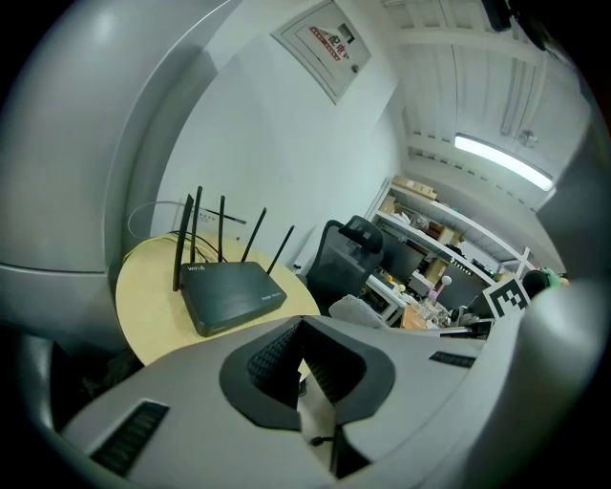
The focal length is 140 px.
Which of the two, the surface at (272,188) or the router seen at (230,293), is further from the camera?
The surface at (272,188) is further away.

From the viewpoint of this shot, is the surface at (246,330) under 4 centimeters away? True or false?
False.

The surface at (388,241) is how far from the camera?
The depth is 158.7 centimeters.

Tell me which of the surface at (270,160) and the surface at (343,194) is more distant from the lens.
The surface at (343,194) is further.

